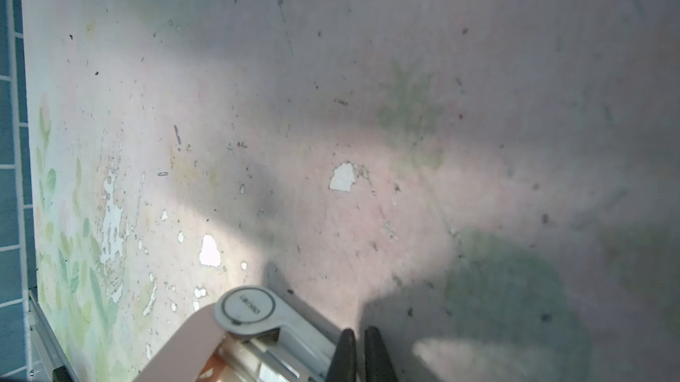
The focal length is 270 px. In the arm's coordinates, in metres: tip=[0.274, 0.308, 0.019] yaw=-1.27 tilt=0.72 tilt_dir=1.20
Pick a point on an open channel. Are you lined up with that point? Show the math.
Open channel: pixel (291, 352)
Where the gripper would land if it went straight down: (363, 334)
Offset right in the picture ≈ -0.023 m
Offset up in the picture ≈ -0.006 m
Picture right, in the arm's axes = (cos(yaw), sin(yaw)) = (cos(-1.27), sin(-1.27)) = (0.296, -0.955)
Picture up, in the arm's axes = (-sin(yaw), cos(yaw)) = (0.955, 0.296)
Move = offset right * picture right + offset up * picture up = -0.023 * (0.296, -0.955) + (-0.006) * (0.955, 0.296) = (-0.013, 0.020) m
Goal = tip + move = (0.274, 0.308) + (-0.013, 0.020) = (0.261, 0.328) m
Length of the move = sqrt((-0.013)^2 + 0.020^2) = 0.024 m
Lined up (within 0.02 m)? 0.024 >= 0.02, so no
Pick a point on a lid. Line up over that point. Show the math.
Lid: pixel (183, 356)
Where the gripper would land if it went straight down: (363, 334)
Offset right in the picture ≈ -0.042 m
Offset up in the picture ≈ 0.000 m
Picture right, in the arm's axes = (cos(yaw), sin(yaw)) = (cos(-1.27), sin(-1.27)) = (0.296, -0.955)
Picture up, in the arm's axes = (-sin(yaw), cos(yaw)) = (0.955, 0.296)
Move = offset right * picture right + offset up * picture up = -0.042 * (0.296, -0.955) + 0.000 * (0.955, 0.296) = (-0.012, 0.040) m
Goal = tip + move = (0.274, 0.308) + (-0.012, 0.040) = (0.262, 0.348) m
Length of the move = sqrt((-0.012)^2 + 0.040^2) = 0.042 m
Lined up already (within 0.02 m)? 0.042 >= 0.02, so no
